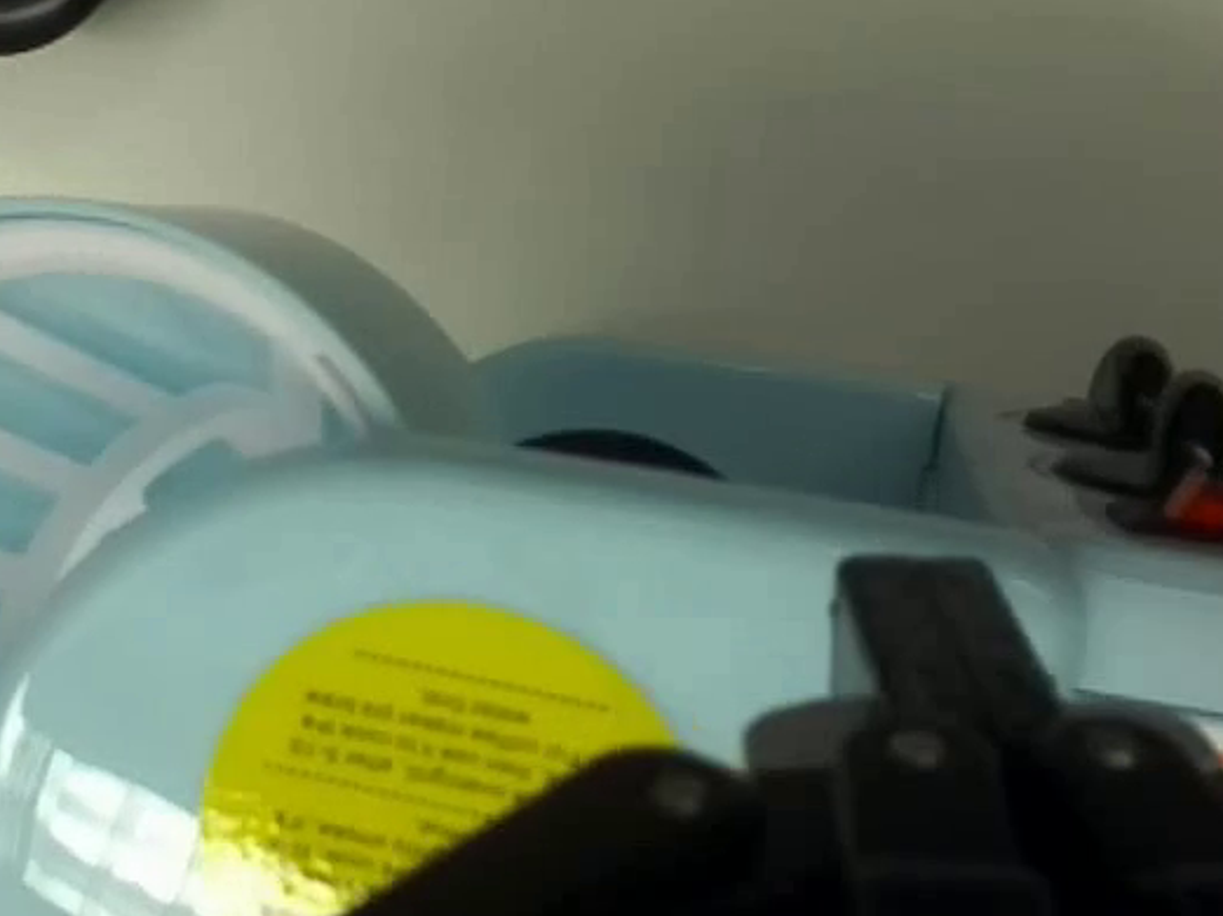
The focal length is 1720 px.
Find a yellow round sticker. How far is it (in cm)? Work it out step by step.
Position in the image: (440, 703)
Edges: (194, 846), (576, 643)
Size in pixels = sqrt((576 - 194)^2 + (846 - 643)^2) = 433 px
Physical size: about 5.7 cm
Depth = focal length * physical size / size in pixels = 1720 * 5.7 / 433 = 22.6 cm
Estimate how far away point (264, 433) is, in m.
0.249
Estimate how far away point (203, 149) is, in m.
0.423
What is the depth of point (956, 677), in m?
0.141
